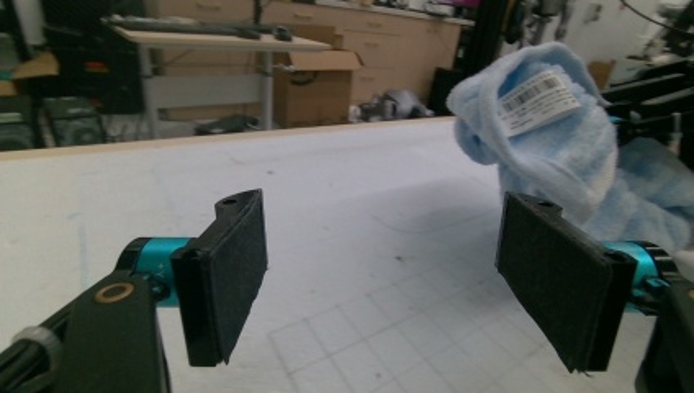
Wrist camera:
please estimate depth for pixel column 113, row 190 270 mm
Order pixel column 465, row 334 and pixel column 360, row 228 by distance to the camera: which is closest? Pixel column 465, row 334
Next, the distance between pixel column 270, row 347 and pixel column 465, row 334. 98 mm
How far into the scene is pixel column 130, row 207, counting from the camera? 253 mm
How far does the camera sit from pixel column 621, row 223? 213 mm
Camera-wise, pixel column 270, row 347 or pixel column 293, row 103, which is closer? Pixel column 270, row 347
